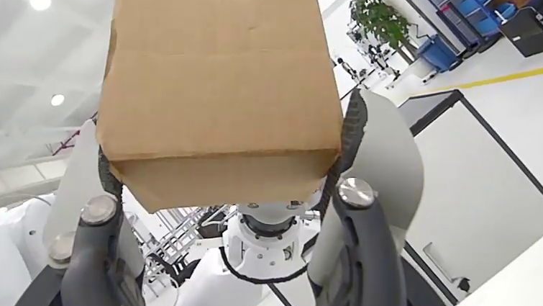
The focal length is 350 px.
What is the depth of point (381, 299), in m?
0.071
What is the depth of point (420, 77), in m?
5.644
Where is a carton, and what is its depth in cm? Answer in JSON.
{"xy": [219, 75], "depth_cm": 11.8}
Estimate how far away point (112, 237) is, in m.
0.086
